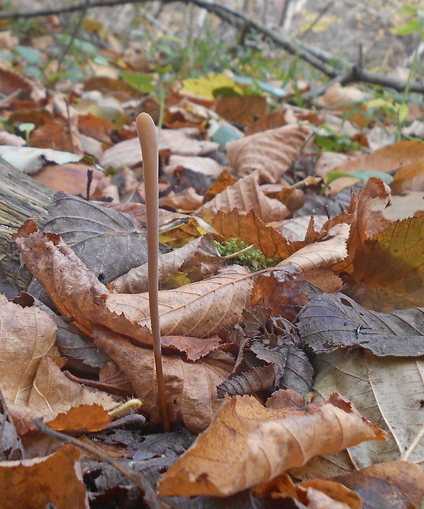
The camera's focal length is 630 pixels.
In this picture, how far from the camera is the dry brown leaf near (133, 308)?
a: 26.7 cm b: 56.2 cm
a: 26.7 cm

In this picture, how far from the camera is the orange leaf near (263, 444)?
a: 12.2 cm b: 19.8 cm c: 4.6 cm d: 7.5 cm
b: 19.8 cm

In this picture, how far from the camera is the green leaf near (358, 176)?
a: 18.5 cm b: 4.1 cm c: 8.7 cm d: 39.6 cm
d: 39.6 cm

